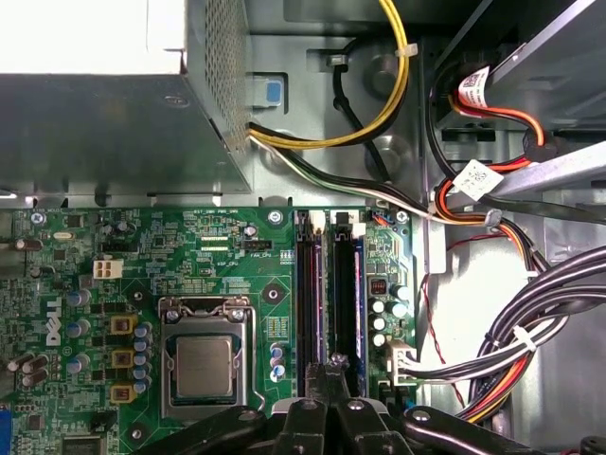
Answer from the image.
How far is it from the CPU socket at 204,364 over to the green motherboard at 219,257 in centimetres?
Answer:
Roughly 5.9 cm in a straight line.
What's the spatial distance between the point at 87,309 and the point at 152,110 in centimetres?
Answer:
Best guess: 15.9 cm.
which is nearer, the point at 162,291 or the point at 183,22
Answer:
It looks like the point at 183,22 is nearer.
Find the depth of the green motherboard at 219,257. Use centimetres.
Answer:
About 21.3 cm.
What's farther from the viewpoint: the CPU socket at 204,364 or the point at 152,110?
Answer:
The CPU socket at 204,364 is more distant.
How far back from the lens is the point at 100,326 in centimetres?
Answer:
I'd say 20.7 cm.
If you stretched a string from the point at 162,291 straight to the point at 537,266, how long would it be in centimetres?
Answer:
I'd say 19.8 cm.
Tell me whether the point at 216,95 is closer to the camera than the point at 537,266.
Answer:
yes
